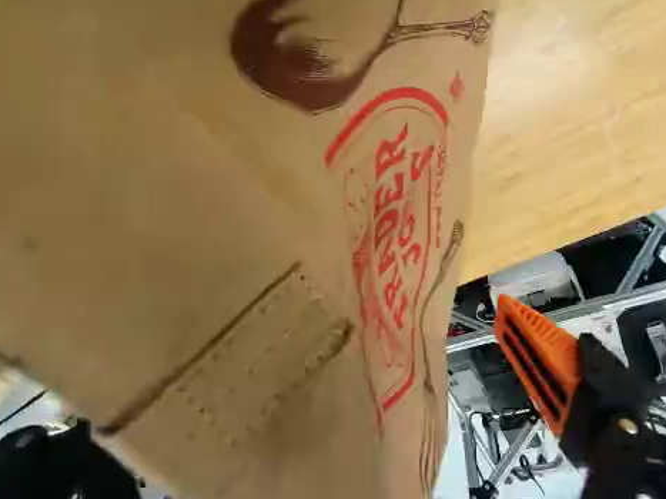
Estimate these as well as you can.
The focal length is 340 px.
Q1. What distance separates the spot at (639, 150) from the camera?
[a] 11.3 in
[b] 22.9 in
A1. [a] 11.3 in

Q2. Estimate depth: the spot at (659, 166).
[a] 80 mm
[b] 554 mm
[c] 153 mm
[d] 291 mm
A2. [d] 291 mm

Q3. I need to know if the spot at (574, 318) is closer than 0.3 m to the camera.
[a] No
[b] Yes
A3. [a] No

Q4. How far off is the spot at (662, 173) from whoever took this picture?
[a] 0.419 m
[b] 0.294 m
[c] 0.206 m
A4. [b] 0.294 m

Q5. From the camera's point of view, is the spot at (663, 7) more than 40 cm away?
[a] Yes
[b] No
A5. [b] No

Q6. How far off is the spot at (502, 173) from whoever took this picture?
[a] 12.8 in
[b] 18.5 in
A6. [a] 12.8 in

